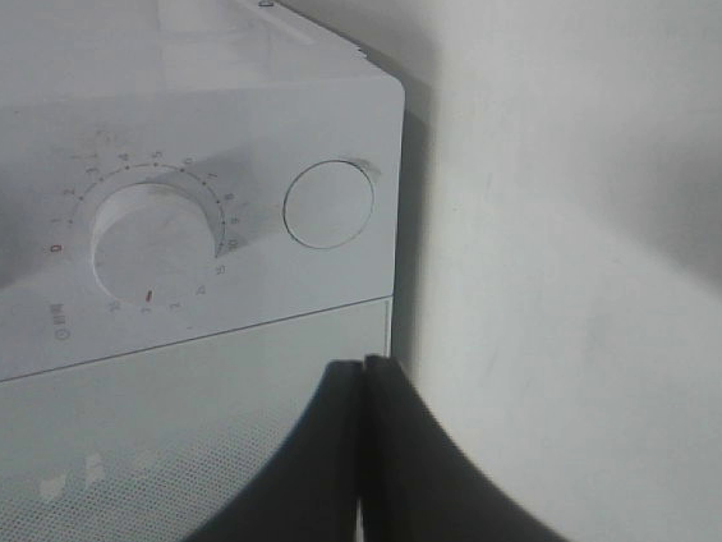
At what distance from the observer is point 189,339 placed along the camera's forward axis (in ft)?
0.771

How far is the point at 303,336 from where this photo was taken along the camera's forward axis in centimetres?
25.7

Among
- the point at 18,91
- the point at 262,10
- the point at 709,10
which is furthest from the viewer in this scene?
the point at 262,10

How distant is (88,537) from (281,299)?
12.5cm

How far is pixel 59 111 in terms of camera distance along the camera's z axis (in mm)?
182

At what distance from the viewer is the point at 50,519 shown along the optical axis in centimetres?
25.2

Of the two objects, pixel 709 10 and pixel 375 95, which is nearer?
pixel 709 10

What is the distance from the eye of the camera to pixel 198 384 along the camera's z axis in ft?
0.812

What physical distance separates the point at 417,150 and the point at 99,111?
12.1 cm

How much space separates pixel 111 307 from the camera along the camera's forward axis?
0.709ft

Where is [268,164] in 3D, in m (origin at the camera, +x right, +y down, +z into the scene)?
(-0.031, -0.036, 0.213)

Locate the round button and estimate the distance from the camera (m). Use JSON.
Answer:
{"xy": [329, 205], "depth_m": 0.230}

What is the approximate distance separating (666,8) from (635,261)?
0.181 ft

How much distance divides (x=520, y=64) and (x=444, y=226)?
7.6 cm

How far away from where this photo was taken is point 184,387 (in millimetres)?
246

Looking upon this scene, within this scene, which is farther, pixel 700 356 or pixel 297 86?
pixel 297 86

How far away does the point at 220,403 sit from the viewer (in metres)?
0.257

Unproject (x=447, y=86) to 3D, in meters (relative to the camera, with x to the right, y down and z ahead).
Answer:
(0.031, -0.066, 0.225)
